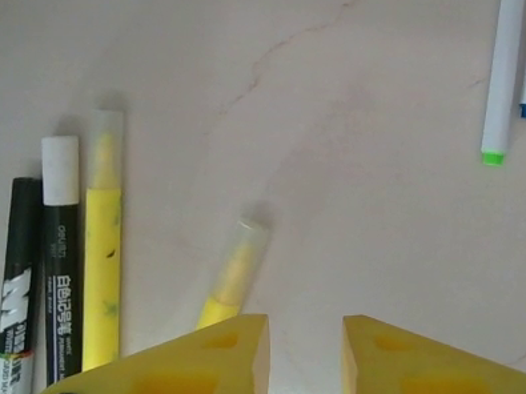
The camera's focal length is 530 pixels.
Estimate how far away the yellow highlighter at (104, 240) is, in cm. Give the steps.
Actual span ≈ 1.5 cm
Endpoints: (85, 240), (120, 240)
Span in pixels = 120 - 85 = 35 px
Distance from the camera = focal length × actual span / span in pixels = 530 × 1.5 / 35 = 22.7 cm
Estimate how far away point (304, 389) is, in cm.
22.9
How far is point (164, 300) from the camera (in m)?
0.239
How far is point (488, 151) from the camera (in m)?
0.212
